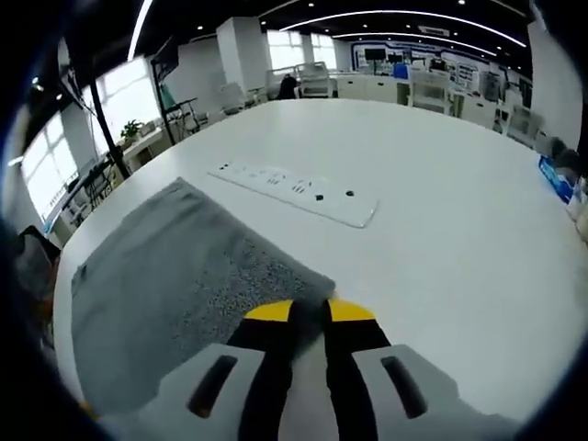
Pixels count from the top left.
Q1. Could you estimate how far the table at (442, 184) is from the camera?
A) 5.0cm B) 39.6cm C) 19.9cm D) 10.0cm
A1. C

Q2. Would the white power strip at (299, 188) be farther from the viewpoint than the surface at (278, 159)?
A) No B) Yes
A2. A

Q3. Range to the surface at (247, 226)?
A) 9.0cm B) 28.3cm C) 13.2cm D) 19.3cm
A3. D

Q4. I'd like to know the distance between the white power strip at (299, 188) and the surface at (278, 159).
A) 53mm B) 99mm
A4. B

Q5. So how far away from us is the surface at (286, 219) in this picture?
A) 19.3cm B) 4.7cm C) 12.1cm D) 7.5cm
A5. A

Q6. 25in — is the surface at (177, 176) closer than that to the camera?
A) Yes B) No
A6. A

